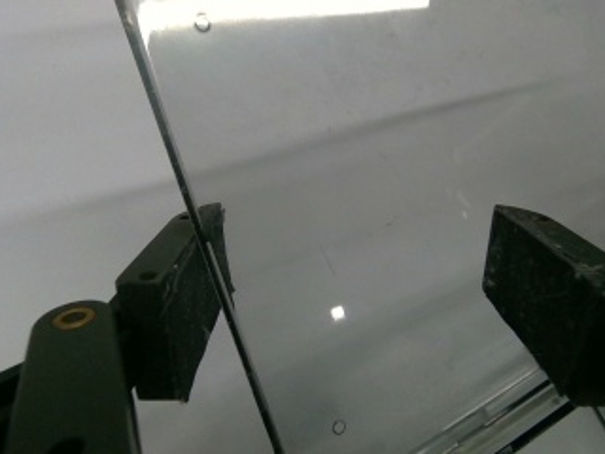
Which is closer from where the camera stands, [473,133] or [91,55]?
[91,55]

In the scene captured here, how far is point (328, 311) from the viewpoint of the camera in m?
0.13

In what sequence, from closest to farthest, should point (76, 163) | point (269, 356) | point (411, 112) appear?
point (269, 356)
point (76, 163)
point (411, 112)

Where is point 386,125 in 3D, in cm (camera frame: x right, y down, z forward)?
(3.5, -4.2, 17.1)

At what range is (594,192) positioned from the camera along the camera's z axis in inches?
7.57

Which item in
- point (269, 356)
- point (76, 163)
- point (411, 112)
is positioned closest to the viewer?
point (269, 356)

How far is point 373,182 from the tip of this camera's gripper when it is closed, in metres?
0.06

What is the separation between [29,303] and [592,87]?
27.2 centimetres

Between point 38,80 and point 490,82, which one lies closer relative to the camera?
point 38,80

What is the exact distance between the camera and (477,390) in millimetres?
147

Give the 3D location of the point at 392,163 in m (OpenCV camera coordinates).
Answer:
(0.037, -0.026, 0.167)

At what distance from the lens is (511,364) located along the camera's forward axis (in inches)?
5.99

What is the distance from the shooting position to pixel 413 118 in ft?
0.58

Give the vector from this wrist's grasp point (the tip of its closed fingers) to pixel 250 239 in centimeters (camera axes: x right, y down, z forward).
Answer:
(-3.1, 0.2, 2.6)

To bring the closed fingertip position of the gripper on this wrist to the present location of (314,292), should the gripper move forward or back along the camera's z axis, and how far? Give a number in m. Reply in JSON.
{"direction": "forward", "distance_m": 0.024}

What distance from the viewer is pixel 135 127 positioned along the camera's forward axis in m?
0.15

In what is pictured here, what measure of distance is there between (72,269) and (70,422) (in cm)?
9.8

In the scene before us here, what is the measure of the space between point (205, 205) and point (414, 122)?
0.320ft

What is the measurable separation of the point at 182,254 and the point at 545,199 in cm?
17.1

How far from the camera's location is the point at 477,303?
0.517ft

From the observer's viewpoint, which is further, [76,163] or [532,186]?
[532,186]

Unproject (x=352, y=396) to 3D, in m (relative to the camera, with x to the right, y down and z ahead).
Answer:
(0.016, 0.055, 0.133)

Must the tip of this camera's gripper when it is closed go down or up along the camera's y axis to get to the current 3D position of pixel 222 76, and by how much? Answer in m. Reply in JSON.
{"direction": "up", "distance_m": 0.059}

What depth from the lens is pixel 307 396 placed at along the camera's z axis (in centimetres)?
11.9

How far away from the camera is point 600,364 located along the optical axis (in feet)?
0.21

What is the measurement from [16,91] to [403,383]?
171 mm
